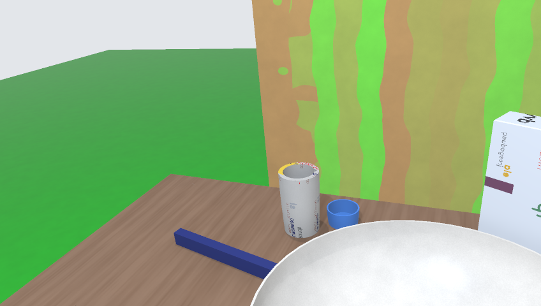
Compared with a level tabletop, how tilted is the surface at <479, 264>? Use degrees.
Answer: 58 degrees.
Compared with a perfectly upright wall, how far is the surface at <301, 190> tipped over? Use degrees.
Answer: 1 degree.
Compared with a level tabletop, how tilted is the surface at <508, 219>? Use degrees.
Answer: 90 degrees.
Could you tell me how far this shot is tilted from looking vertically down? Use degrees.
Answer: 66 degrees.
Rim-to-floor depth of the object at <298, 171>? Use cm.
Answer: 7cm.
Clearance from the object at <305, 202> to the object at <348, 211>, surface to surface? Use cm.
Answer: 1cm.
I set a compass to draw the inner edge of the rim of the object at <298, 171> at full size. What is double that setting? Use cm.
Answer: 3cm.
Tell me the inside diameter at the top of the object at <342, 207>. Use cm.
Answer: 3cm.
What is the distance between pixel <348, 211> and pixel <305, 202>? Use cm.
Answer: 7cm.
